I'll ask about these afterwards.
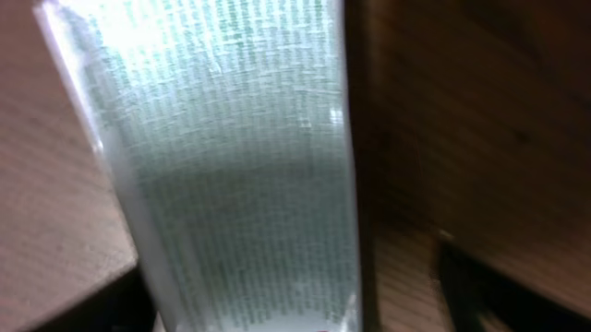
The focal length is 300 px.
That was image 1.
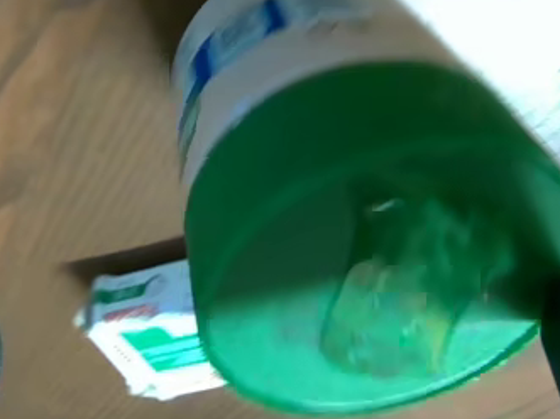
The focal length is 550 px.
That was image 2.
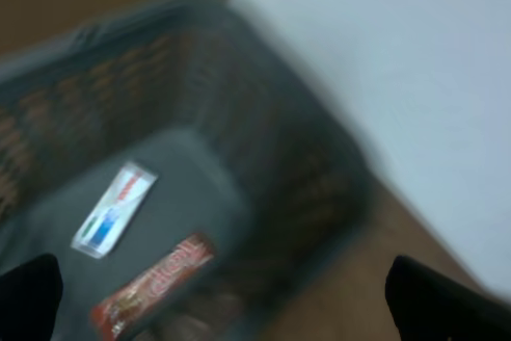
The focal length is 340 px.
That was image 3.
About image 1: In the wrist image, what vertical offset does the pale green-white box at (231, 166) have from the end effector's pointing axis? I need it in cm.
Up 3.8 centimetres.
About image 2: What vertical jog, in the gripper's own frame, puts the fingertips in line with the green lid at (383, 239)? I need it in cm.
Up 2.3 centimetres.
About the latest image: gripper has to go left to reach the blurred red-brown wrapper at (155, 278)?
Yes.
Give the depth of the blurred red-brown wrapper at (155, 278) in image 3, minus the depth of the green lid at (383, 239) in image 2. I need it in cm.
37.0 centimetres.
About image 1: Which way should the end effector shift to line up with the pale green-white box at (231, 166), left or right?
Left.
